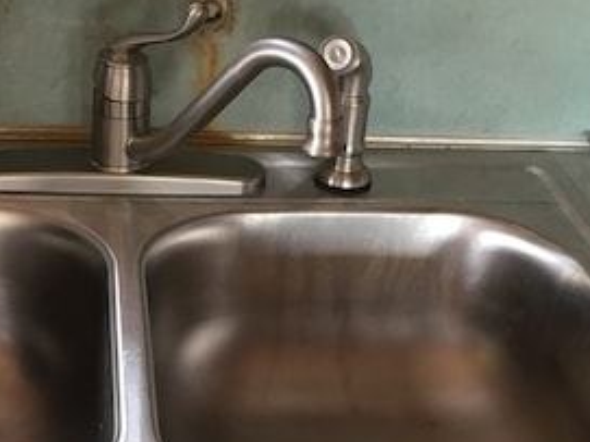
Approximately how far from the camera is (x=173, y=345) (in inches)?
44.8

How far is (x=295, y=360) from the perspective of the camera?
120 centimetres

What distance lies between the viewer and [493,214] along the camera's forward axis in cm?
120

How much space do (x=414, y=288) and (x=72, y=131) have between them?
37cm

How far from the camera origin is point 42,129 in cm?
122

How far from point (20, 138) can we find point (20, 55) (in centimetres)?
8

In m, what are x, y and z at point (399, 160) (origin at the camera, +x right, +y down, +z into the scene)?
(0.10, -0.06, 1.28)

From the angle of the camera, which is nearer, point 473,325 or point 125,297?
point 125,297

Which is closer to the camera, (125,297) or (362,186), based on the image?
(125,297)

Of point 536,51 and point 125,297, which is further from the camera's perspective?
point 536,51

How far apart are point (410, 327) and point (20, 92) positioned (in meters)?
0.44

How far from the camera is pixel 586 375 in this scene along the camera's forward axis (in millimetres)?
1102

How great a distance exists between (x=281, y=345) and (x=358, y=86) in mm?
255

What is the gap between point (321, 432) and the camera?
1.15 m

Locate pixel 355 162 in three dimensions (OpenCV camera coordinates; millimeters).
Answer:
(57, -55, 1206)

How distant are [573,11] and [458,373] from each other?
0.37 m

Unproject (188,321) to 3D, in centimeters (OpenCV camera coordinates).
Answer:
(-10, 9, 116)

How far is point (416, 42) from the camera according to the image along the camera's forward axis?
4.11 ft

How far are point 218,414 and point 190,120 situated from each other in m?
0.27

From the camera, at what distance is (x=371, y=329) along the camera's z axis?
1.22 meters

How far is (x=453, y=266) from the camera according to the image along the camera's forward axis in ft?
3.97
